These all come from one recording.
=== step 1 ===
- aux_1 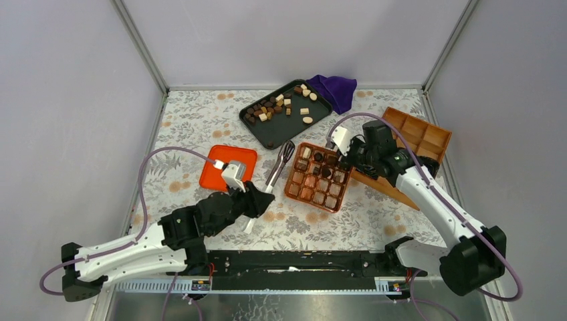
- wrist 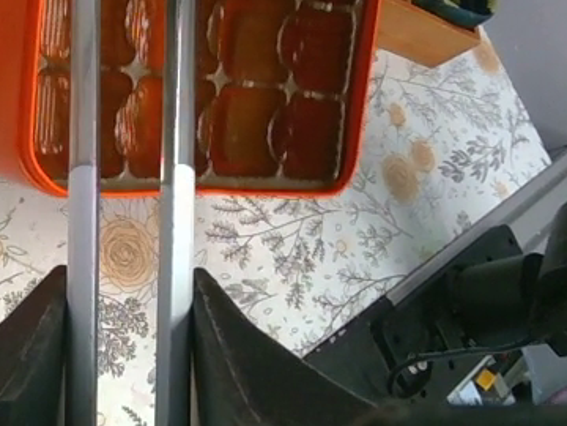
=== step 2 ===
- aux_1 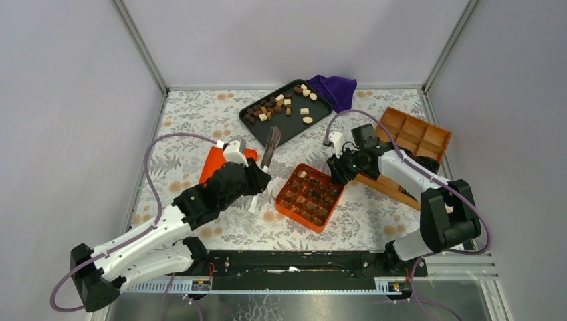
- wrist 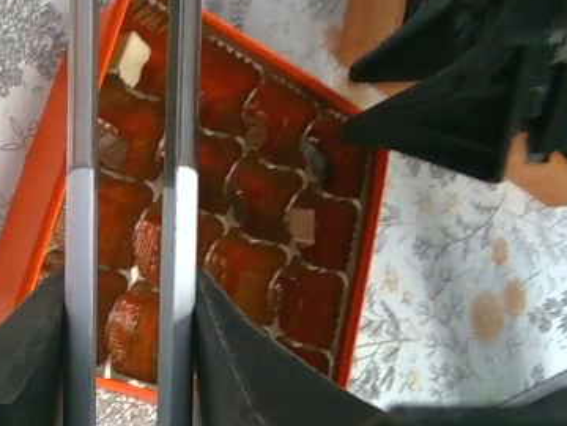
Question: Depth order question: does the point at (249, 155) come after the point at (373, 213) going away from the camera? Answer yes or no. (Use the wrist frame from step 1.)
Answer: No

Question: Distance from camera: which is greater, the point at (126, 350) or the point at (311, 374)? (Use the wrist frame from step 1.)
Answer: point at (126, 350)

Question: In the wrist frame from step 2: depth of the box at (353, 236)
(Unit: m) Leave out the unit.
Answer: 0.395

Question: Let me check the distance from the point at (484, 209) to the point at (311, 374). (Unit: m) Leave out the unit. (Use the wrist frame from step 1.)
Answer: 0.562

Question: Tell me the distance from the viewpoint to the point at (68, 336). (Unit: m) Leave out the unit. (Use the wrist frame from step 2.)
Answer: 0.115

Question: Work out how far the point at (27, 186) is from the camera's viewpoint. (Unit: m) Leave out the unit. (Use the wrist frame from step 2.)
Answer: 0.297

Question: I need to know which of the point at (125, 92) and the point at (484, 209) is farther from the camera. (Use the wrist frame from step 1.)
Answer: point at (484, 209)

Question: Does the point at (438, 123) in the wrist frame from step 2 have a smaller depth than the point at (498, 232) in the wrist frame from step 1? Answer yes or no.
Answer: Yes

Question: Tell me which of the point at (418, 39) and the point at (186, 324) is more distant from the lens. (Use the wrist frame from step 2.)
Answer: point at (418, 39)

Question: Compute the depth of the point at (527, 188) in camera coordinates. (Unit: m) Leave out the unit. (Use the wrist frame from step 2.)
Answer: 0.605

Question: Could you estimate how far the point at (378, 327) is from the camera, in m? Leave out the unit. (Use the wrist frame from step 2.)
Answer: 0.478

